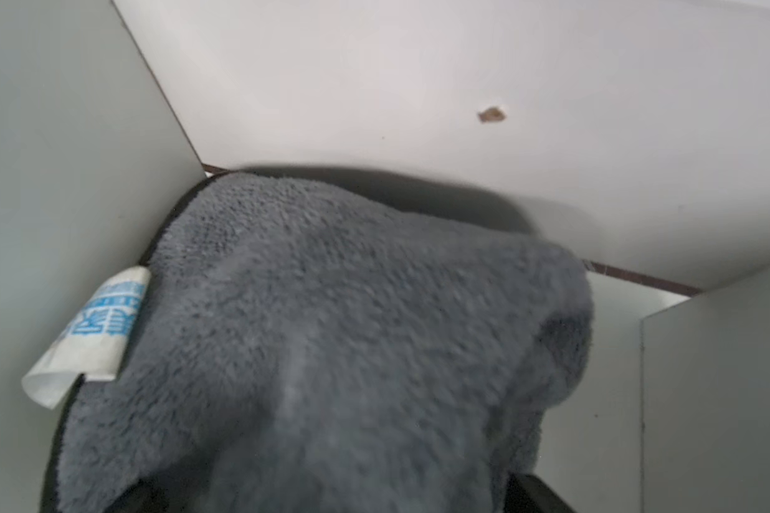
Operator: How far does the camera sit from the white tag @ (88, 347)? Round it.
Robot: Maybe 10 centimetres.
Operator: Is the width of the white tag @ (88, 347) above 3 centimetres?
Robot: no
